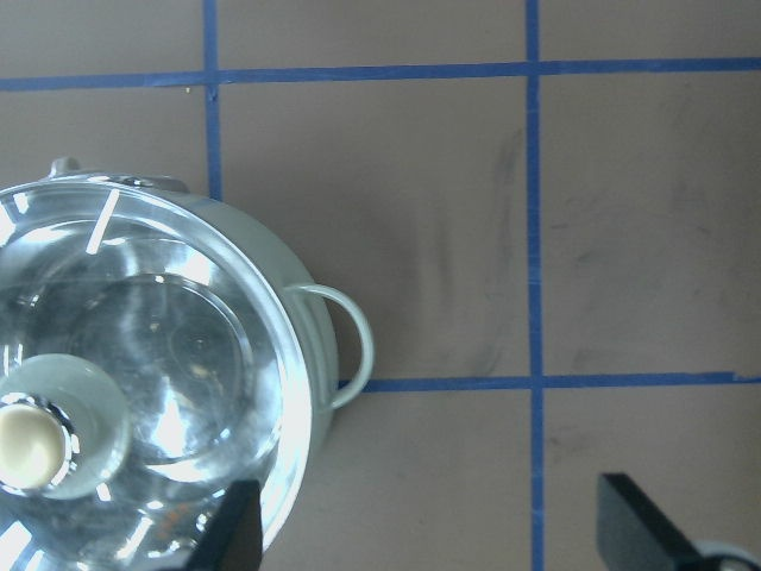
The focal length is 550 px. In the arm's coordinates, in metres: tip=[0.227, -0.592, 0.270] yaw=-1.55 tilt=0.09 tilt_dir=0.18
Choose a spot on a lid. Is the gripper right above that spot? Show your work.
Lid: at (155, 383)
Where the gripper would land: (405, 360)
Offset right in the picture ≈ -0.176 m
Offset up in the picture ≈ -0.008 m
Picture right, in the arm's axes = (cos(yaw), sin(yaw)) = (cos(-1.55), sin(-1.55)) = (0.021, -1.000)
Picture up, in the arm's axes = (-sin(yaw), cos(yaw)) = (1.000, 0.021)
Move = offset right · picture right + offset up · picture up = -0.176 · (0.021, -1.000) + (-0.008) · (1.000, 0.021) = (-0.012, 0.176) m
Goal = tip + move = (0.227, -0.592) + (-0.012, 0.176) = (0.215, -0.416) m
Length of the move = √((-0.012)² + 0.176²) = 0.176 m
Lined up (within 0.02 m)? 0.176 ≥ 0.02, so no
